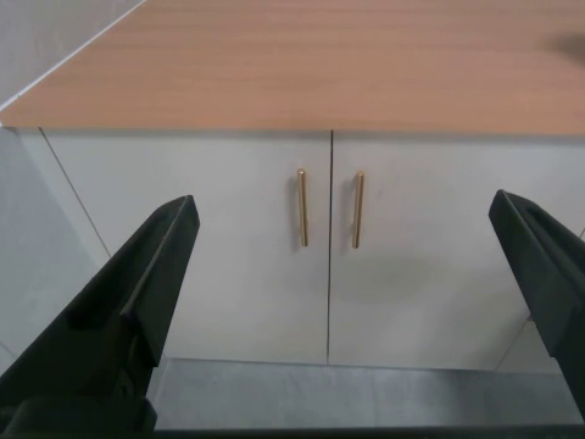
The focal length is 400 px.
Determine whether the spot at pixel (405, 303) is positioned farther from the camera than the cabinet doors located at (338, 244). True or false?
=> true
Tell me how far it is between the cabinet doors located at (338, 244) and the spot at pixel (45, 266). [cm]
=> 47.0
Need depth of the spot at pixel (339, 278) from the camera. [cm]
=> 73.5
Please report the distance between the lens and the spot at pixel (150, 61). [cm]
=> 65.7
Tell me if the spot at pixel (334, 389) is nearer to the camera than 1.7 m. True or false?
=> true
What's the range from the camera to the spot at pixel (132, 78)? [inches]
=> 23.9
